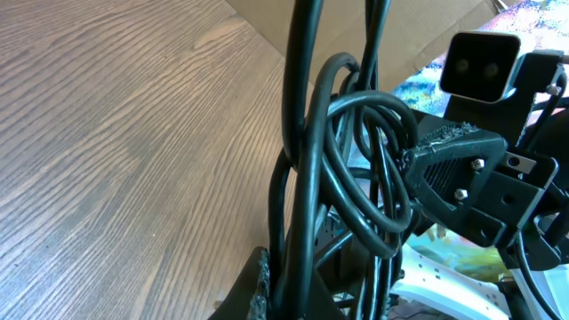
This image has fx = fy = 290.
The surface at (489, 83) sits 0.187 meters from the camera.
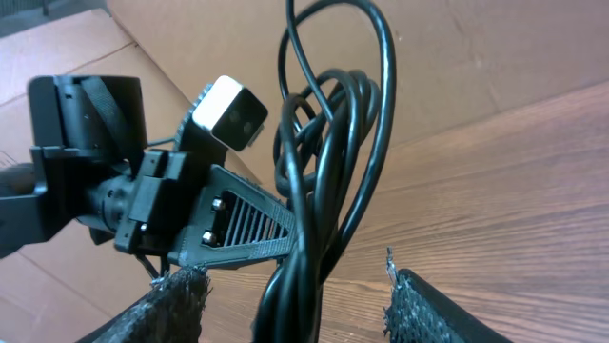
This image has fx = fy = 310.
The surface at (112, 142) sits 0.227 meters from the camera.
